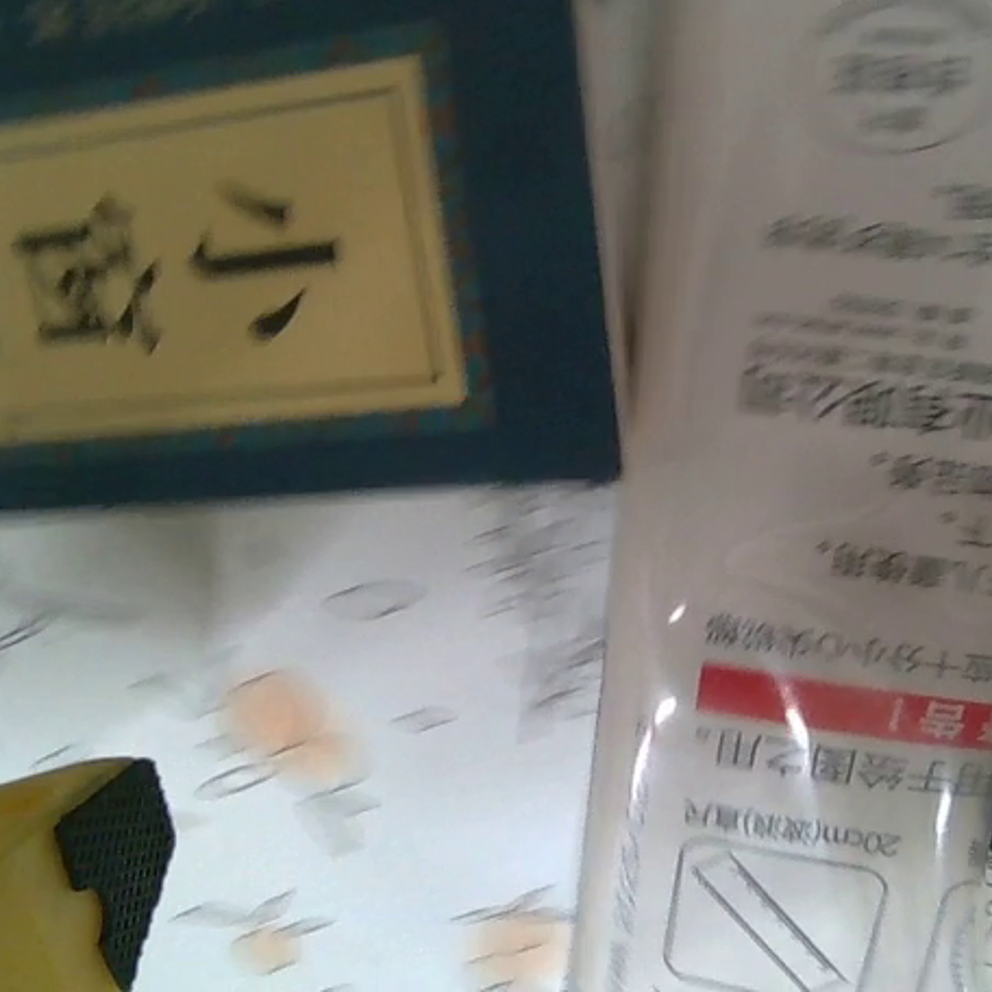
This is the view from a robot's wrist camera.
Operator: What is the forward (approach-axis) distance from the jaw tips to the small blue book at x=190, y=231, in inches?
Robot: Approximately 0.6 inches
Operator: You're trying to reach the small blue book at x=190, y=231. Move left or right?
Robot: Left
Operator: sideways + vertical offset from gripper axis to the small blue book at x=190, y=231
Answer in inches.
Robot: 1.5 inches left, 2.3 inches up
